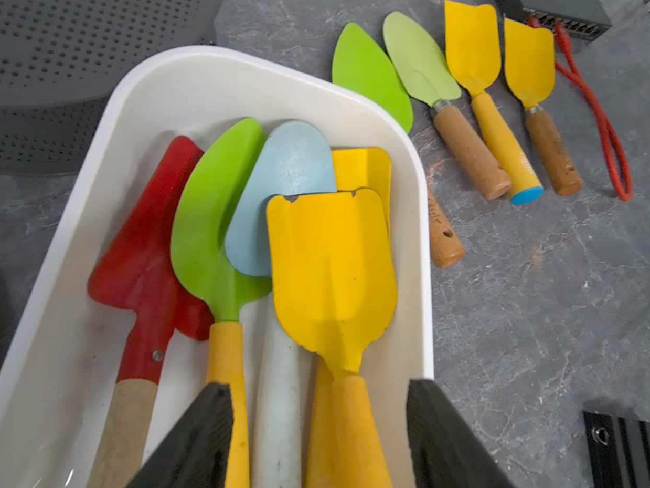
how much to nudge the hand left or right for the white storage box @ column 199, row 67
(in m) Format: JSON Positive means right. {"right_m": -0.058}
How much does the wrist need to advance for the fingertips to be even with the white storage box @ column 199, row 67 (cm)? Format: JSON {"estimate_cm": 12.4}
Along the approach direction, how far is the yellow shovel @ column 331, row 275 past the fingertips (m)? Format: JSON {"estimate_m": 0.092}
